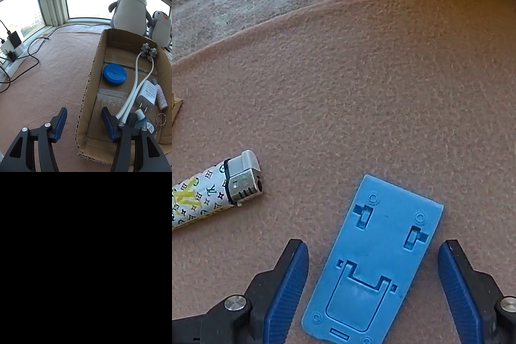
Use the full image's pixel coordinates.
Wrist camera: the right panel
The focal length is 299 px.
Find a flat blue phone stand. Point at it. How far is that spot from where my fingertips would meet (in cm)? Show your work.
Where the fingertips would meet: pixel (375, 252), depth ≈ 12.9 cm
Flat blue phone stand: pixel (372, 268), depth ≈ 12.0 cm
Ahead = object depth − fingertip depth = 12.0 − 12.9 = -0.9 cm
Right of the fingertips ≈ -0.1 cm
Down from the fingertips ≈ 0.4 cm
Total distance = √(ahead² + right² + down²) = √((-0.9)² + (-0.1)² + 0.4²) = 1.0 cm
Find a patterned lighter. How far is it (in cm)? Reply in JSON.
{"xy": [200, 193], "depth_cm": 13.1}
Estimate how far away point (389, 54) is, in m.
0.15
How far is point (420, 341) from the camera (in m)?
0.12
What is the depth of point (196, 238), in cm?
13.7
